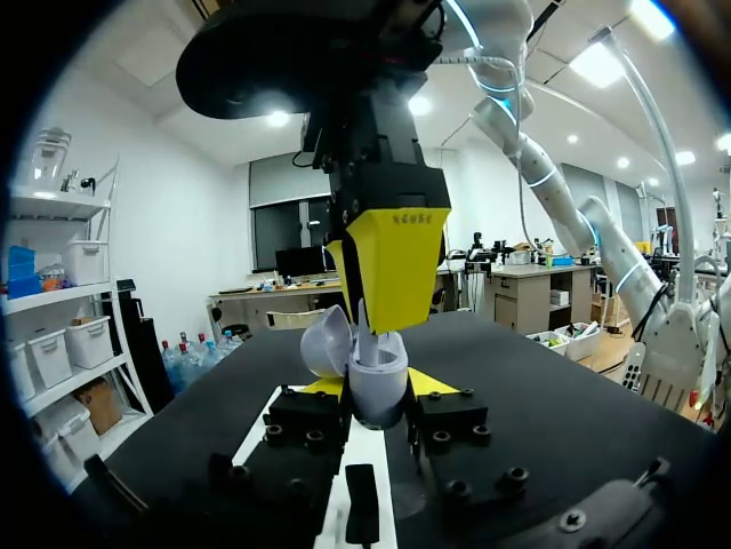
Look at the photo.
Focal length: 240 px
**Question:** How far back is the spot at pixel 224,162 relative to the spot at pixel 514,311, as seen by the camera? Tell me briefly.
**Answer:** That's about 3.0 feet.

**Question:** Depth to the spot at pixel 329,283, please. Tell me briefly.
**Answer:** 8.0 feet, roughly.

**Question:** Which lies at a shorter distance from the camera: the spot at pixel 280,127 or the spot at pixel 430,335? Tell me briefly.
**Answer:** The spot at pixel 430,335 is closer to the camera.

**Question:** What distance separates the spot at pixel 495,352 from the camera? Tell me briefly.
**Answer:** Estimated at 1.3 feet.

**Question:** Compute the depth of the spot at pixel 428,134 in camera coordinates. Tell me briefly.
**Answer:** Somewhere near 8.6 feet.

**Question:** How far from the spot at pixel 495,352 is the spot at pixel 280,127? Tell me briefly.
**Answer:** About 9.2 feet.

